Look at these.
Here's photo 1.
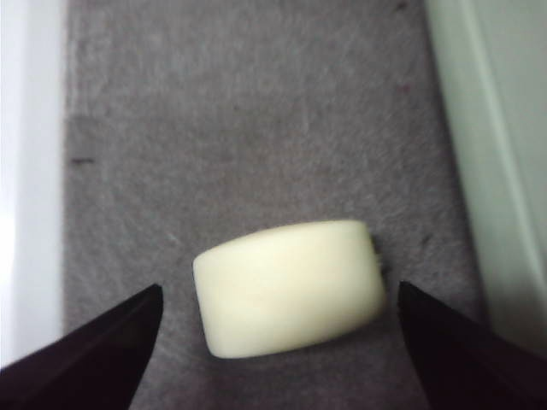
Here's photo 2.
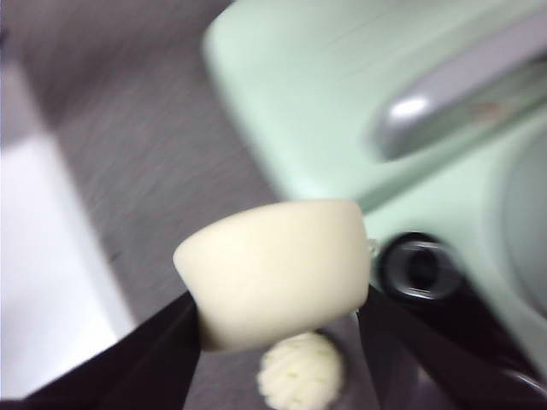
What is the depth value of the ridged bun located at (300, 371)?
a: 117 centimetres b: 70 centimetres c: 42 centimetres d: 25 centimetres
d: 25 centimetres
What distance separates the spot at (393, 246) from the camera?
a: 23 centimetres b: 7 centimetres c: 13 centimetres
a: 23 centimetres
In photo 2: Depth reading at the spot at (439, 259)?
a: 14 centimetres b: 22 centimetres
b: 22 centimetres
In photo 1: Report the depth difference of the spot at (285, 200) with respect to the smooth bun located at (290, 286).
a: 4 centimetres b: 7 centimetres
a: 4 centimetres
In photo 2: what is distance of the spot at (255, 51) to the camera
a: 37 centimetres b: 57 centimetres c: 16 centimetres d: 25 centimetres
d: 25 centimetres
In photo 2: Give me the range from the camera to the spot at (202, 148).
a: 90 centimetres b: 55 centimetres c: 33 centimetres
c: 33 centimetres
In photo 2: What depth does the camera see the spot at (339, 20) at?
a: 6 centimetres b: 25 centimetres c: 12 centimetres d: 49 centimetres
b: 25 centimetres
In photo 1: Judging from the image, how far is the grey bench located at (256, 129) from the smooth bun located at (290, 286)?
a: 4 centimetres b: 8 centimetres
b: 8 centimetres
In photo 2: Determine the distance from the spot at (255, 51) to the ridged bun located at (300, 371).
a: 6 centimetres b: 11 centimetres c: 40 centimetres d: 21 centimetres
d: 21 centimetres
